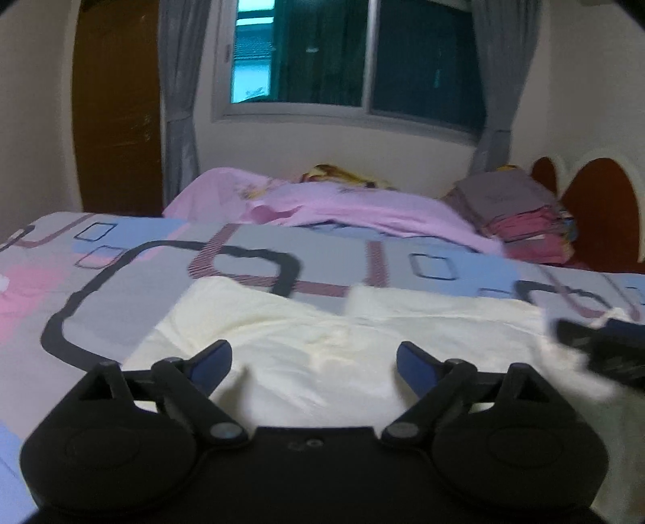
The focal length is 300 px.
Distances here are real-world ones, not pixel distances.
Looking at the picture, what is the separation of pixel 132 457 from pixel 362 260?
40.0 cm

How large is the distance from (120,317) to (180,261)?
5.05 inches

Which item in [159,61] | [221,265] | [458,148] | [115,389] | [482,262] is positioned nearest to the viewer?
[115,389]

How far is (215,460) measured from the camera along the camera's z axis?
4.9cm

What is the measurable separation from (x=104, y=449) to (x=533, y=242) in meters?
1.42

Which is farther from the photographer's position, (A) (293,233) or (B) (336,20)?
(B) (336,20)

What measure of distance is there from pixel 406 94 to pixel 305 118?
2.045ft

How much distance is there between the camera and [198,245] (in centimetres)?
42.2

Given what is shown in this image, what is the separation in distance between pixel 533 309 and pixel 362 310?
0.19m

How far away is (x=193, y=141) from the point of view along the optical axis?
1.57 meters

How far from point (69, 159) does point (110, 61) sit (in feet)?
2.74

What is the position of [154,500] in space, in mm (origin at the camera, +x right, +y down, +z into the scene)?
(-28, 40, 35)

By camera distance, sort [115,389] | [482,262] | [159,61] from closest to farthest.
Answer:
[115,389], [482,262], [159,61]

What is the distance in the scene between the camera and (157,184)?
1.70 m

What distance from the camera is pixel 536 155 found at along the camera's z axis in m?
1.49

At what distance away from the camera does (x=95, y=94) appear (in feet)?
4.52

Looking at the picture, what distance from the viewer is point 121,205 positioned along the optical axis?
1780 millimetres

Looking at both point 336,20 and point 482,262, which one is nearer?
point 482,262

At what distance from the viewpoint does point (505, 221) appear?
1.11 m

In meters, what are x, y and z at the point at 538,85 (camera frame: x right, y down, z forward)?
(1.468, -1.236, 1.264)

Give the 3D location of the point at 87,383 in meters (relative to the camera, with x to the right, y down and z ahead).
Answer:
(-0.072, 0.035, 0.070)

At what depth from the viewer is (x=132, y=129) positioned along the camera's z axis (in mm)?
1525
